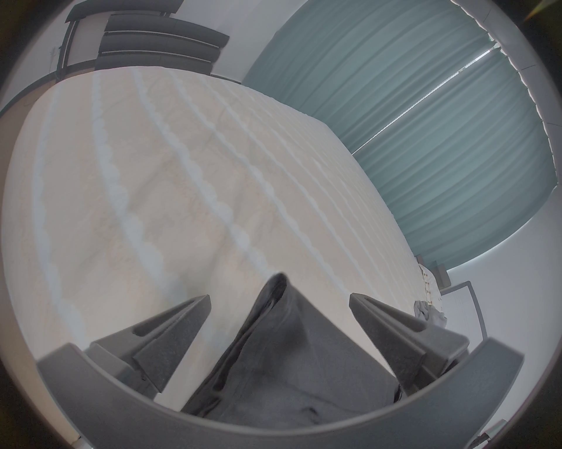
distance from camera to the spot at column 343, row 293?
Answer: 20.6 centimetres.
Straight-line distance, the spot at column 343, row 293 to the spot at column 234, row 207?
Answer: 19.5 centimetres.
What depth does the camera see the spot at column 352, row 126 at?
Answer: 117.6 centimetres.
